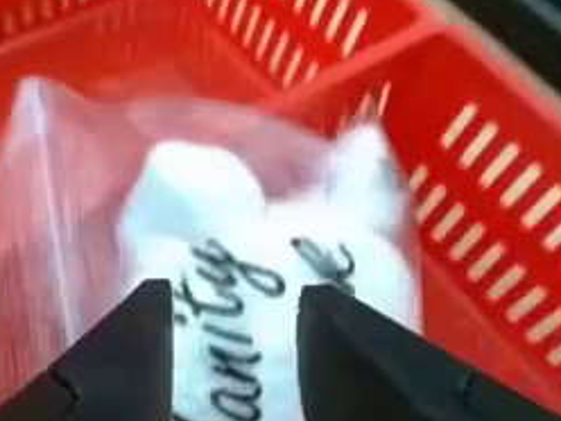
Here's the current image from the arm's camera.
the spot at (559, 225) vs the spot at (360, 245), which is further away
Answer:
spot at (559, 225)
Depth to the spot at (376, 89), please. [cm] Just the number.
Answer:
18.9
please estimate depth for the spot at (125, 193)
[cm] Just the number.
Answer:
14.8
Determine whether the spot at (220, 293) is located at a distance greater than 9.2 cm from the camera.
Answer:
yes
Give me the range from the camera to the spot at (317, 112). [cm] Just the number.
Answer:
17.7
In this picture, how far from the camera is the spot at (559, 304) (cm)? Just the number.
Answer:
19.8
I want to know how far the spot at (220, 293) is from the spot at (559, 304). [cm] Just the number.
Answer:
10.1
